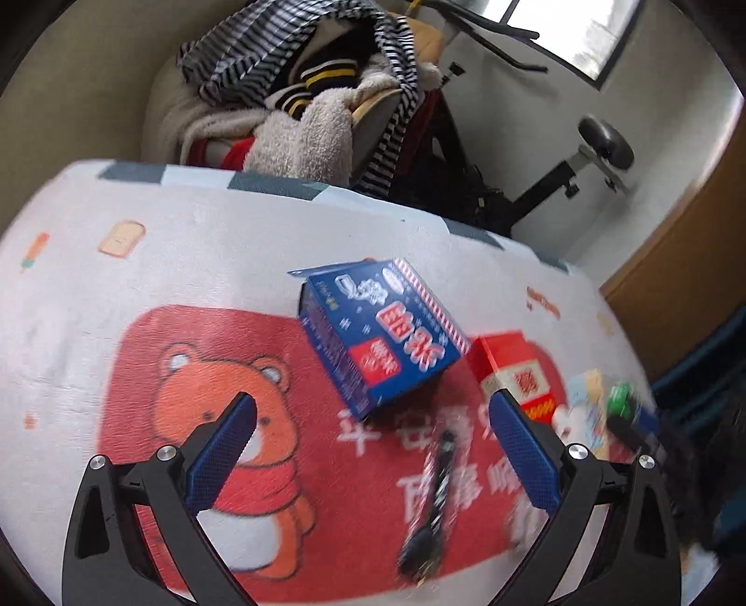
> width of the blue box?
Approximately 8.4 cm
